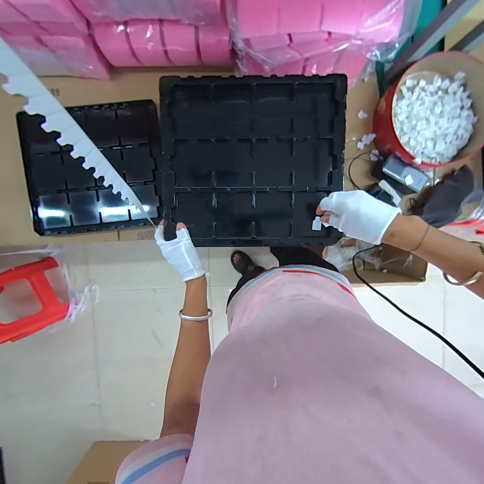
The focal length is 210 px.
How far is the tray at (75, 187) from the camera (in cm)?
58.6
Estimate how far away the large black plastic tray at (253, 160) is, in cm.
42.5
